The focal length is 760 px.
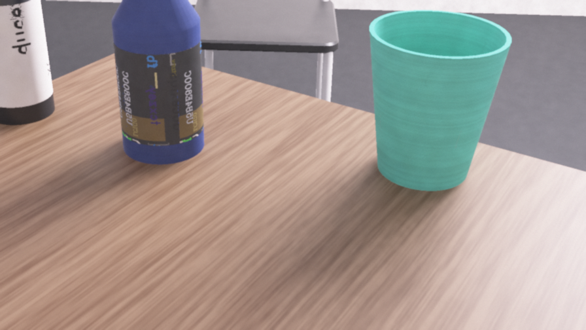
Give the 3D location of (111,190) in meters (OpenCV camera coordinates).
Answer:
(-0.121, 0.017, 0.505)

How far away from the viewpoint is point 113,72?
2.222ft

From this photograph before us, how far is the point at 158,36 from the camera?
491 millimetres

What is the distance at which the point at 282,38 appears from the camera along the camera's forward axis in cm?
214.0

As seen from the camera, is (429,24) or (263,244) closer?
(263,244)

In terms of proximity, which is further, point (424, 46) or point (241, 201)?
point (424, 46)

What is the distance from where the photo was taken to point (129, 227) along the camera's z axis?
46.9 centimetres

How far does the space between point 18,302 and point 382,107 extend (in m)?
0.25

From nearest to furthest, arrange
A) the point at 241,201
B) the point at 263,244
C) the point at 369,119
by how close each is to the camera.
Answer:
1. the point at 263,244
2. the point at 241,201
3. the point at 369,119

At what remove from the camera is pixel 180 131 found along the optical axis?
529 mm

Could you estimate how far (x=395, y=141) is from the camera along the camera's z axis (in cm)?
50.4

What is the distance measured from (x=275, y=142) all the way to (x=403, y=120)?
117mm

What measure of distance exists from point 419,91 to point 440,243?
9.5 centimetres

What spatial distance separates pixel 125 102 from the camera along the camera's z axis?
52.3 cm

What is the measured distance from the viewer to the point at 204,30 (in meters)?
2.18

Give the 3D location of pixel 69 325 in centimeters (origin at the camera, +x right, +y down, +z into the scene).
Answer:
(-11.5, 8.3, 39.1)

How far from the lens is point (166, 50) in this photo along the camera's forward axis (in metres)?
0.50

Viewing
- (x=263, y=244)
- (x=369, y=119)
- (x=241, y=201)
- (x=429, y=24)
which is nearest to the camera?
(x=263, y=244)

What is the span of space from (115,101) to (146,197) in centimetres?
15.3

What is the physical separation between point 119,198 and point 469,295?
230 mm

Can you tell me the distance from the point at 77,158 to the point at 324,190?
0.18m

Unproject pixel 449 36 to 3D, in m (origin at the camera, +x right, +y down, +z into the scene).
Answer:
(0.110, -0.090, 0.534)
